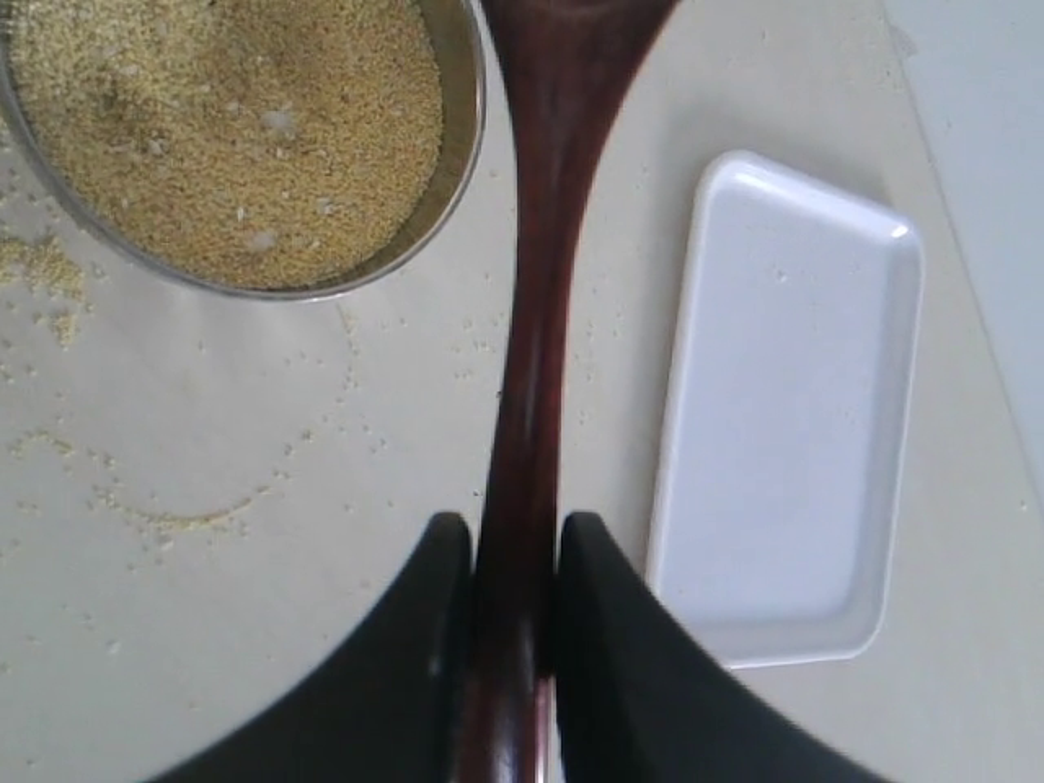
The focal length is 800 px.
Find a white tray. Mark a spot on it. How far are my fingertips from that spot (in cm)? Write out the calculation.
Where the fingertips would meet: at (514, 571), depth ≈ 12.0 cm
White tray: at (785, 424), depth ≈ 44.8 cm
Forward = object depth − fingertip depth = 44.8 − 12.0 = 32.8 cm
Right of the fingertips ≈ 14.9 cm
Down from the fingertips ≈ 0.6 cm
Straight-line distance = √(forward² + right² + down²) = √(32.8² + 14.9² + 0.6²) = 36.0 cm
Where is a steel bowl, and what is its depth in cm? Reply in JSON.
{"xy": [459, 48], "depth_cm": 27.2}
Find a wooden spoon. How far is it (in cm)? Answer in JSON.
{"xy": [571, 56], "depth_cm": 10.8}
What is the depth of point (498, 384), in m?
0.346
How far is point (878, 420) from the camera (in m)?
0.493
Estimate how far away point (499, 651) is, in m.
0.099
